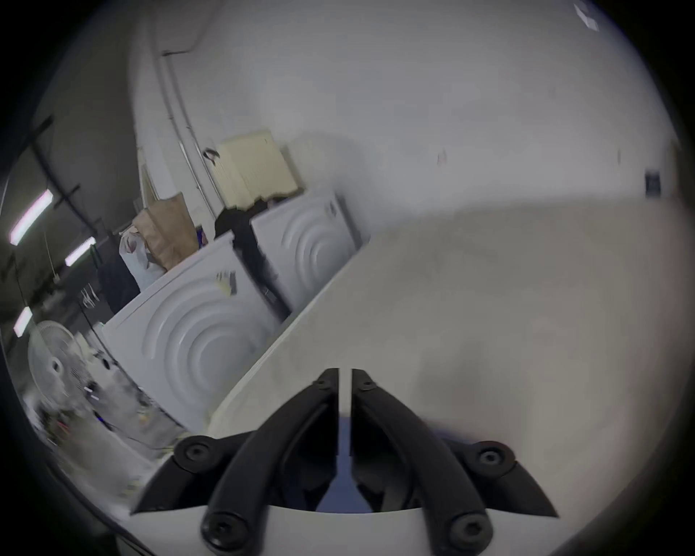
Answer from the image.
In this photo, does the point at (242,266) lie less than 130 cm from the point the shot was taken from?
yes
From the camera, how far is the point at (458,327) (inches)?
13.2
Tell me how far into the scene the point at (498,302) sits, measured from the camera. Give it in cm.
33.0
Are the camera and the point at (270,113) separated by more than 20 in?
yes
